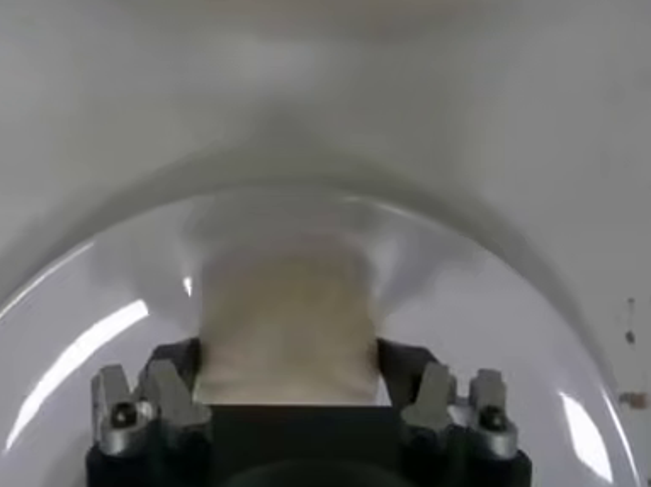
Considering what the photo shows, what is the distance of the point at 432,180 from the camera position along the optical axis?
11.04 inches

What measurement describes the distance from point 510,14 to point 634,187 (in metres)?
0.109

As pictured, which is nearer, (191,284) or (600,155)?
(191,284)

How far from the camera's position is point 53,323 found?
0.750ft

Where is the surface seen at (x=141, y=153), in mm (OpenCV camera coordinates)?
(-87, -42, 253)

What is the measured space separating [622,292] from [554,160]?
75mm

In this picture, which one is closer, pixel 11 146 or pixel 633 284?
pixel 11 146

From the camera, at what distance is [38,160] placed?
24.3cm

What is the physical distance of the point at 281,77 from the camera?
0.267m

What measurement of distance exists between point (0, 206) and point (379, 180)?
17.9cm

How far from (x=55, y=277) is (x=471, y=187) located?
200mm

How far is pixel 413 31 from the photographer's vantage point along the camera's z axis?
281 mm

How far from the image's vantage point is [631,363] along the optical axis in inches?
11.74

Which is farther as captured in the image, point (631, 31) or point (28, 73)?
point (631, 31)

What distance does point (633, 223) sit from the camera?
0.302m

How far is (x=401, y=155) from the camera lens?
0.912ft

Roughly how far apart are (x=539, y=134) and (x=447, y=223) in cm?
6.7

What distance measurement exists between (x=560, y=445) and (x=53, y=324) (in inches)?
9.11

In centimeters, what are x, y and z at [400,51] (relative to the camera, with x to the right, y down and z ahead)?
(3.7, -9.6, 28.0)

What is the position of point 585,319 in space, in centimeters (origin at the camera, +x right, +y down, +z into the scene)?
(12.8, 3.8, 29.4)

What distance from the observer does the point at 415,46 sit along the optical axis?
0.281 metres
